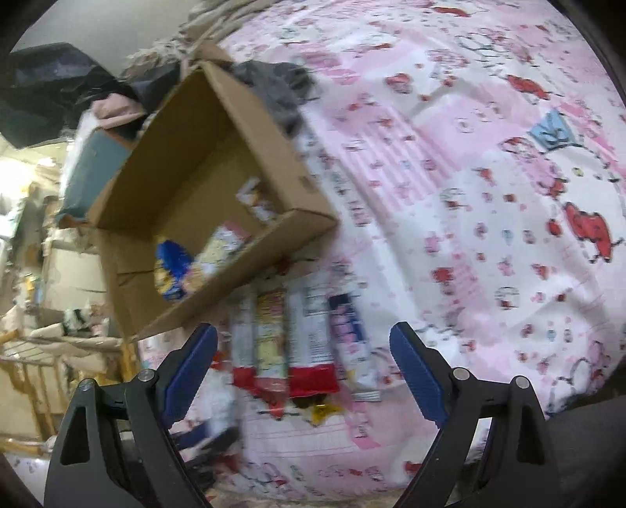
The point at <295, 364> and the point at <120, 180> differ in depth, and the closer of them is the point at <295, 364>.
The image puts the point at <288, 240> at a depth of 173 millimeters.
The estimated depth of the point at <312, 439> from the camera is 176 millimeters.
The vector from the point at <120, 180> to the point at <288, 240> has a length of 233 millimeters.
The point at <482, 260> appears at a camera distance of 135 millimeters.
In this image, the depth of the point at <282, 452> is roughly 186 millimeters.
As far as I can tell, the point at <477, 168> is 137 millimeters from the camera.
